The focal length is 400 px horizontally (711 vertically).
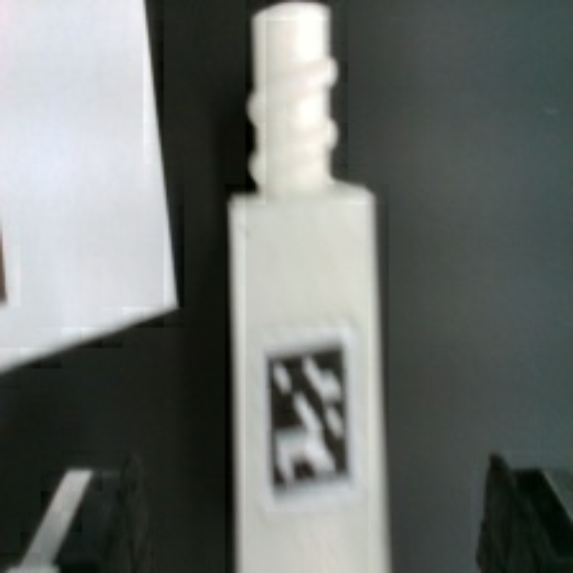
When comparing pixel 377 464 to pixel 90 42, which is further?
pixel 90 42

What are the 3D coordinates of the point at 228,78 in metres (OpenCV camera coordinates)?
(-0.021, -0.039, 0.138)

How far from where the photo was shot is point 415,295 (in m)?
0.14

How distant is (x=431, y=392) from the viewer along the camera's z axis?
137 millimetres

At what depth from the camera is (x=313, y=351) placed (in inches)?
3.97

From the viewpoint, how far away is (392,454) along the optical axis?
0.443 ft

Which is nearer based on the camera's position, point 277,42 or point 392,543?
point 277,42

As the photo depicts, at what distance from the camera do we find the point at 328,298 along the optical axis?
0.10 meters

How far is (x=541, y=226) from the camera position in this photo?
5.62 inches

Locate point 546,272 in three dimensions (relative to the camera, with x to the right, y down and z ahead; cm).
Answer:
(9.0, -0.2, 14.2)

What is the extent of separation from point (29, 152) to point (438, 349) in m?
0.14

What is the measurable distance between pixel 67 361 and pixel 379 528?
99 mm

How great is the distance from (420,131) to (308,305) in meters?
0.07

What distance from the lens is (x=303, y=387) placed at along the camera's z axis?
10.0 cm

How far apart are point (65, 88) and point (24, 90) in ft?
0.04

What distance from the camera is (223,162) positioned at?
0.14 metres

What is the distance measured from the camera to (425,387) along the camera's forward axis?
0.14m

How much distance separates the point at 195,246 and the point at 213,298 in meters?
0.01

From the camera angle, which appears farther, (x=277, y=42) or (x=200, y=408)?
(x=200, y=408)

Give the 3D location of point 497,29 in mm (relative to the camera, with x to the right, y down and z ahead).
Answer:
(74, -51, 145)
